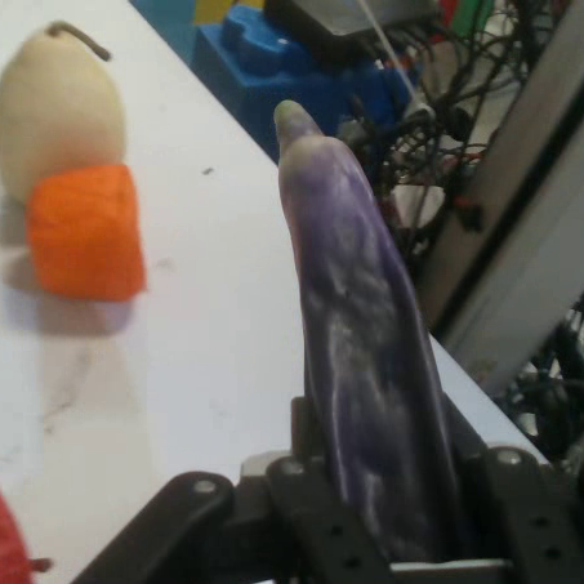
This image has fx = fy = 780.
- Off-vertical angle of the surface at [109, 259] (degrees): 5
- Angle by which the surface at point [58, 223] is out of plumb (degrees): 56
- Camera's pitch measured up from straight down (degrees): 47
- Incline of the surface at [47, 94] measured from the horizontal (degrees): 45
